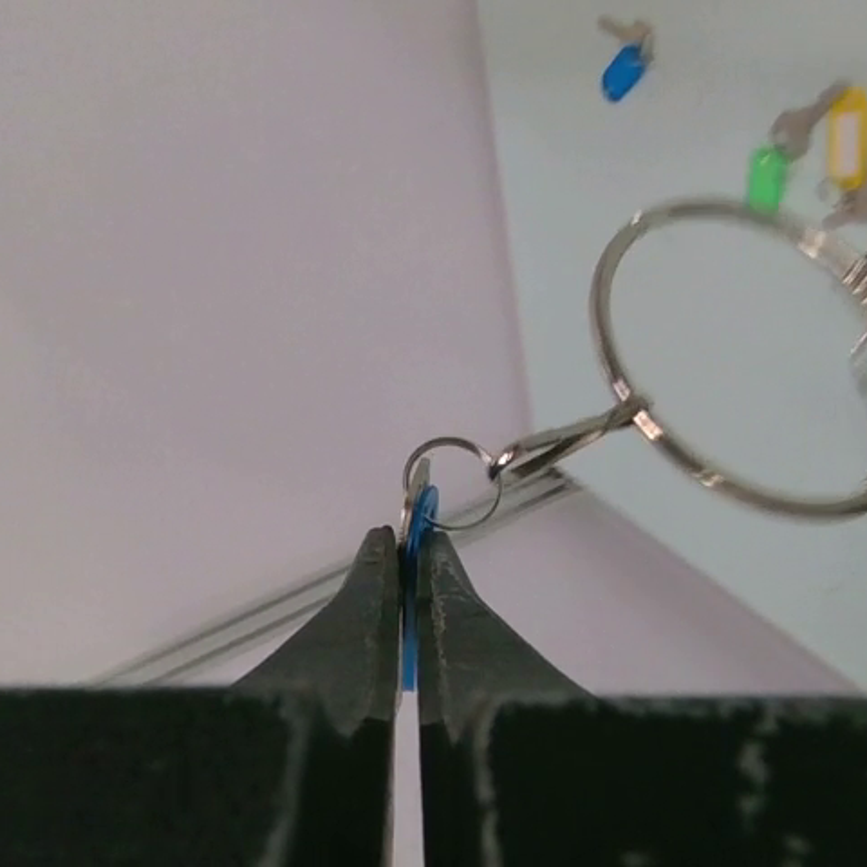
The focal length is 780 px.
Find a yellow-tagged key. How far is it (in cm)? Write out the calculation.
Location: (849, 125)
Edges: (849, 87), (849, 190)
Size in pixels = 190 - 87 = 103 px
Actual size ~ 4.9 cm
Depth = focal length * actual size / size in pixels = 780 * 4.9 / 103 = 37.1 cm
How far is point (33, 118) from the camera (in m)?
0.539
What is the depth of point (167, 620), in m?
0.749
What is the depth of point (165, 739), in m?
0.033
